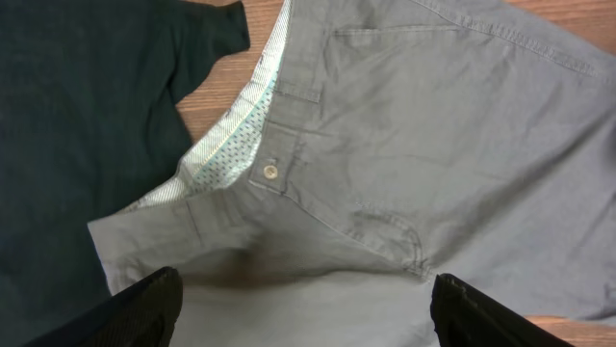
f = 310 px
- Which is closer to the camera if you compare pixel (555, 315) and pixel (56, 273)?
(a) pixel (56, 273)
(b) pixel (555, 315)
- a
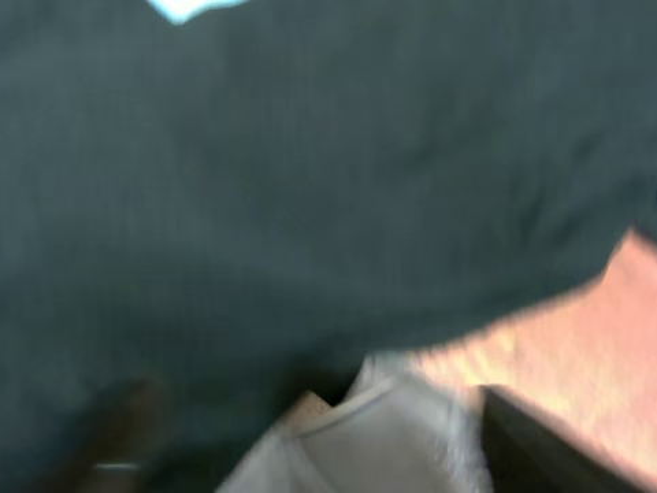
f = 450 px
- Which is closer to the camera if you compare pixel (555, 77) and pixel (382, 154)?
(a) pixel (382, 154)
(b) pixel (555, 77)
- a
